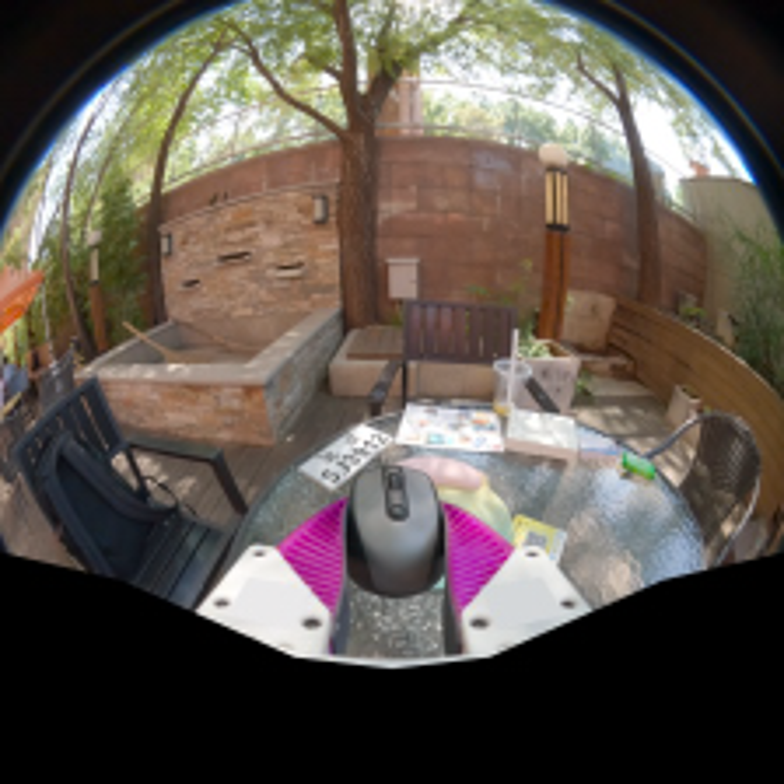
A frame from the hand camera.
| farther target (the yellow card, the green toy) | green toy |
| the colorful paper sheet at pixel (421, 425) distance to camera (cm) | 64 |
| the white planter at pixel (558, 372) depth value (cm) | 169 |
